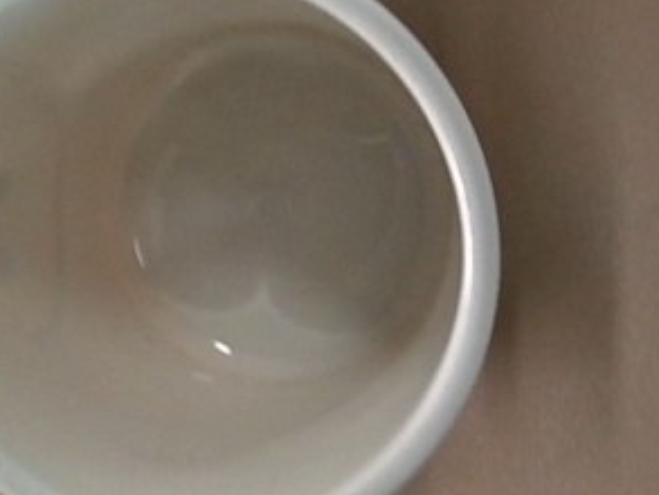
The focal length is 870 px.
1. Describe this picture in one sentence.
A close view looks down into a pale, round cup on a plain brownish surface.
2. Find out if the point at (43,493) is farther than 200mm from the camera
No
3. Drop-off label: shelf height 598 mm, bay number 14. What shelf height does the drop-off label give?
598 mm
4. I'd like the distance from the camera to the white mug at (187,246). A rough figure will do.
218mm
5. Compute the depth of the point at (558,448) in camera coordinates. A rough figure will do.
214mm
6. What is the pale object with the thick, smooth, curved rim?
It is a white cup or mug.
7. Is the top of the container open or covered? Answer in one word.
Open
